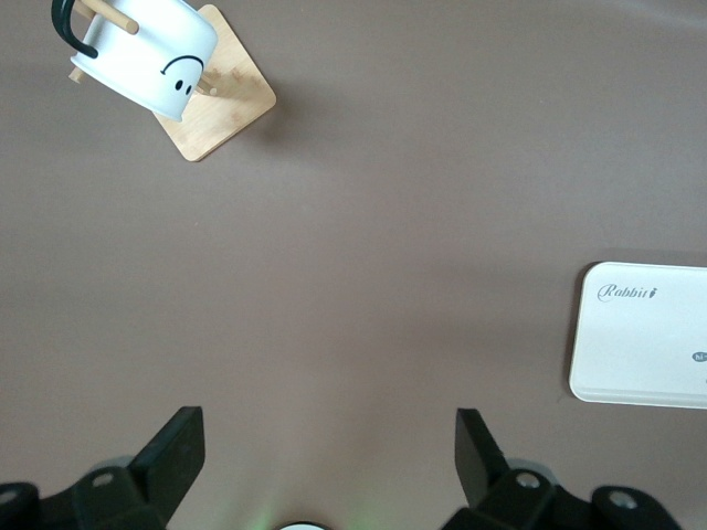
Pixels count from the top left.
distance from camera to the cup handle @ x=70, y=38 = 32 centimeters
the cup handle @ x=70, y=38 left/right of gripper = left
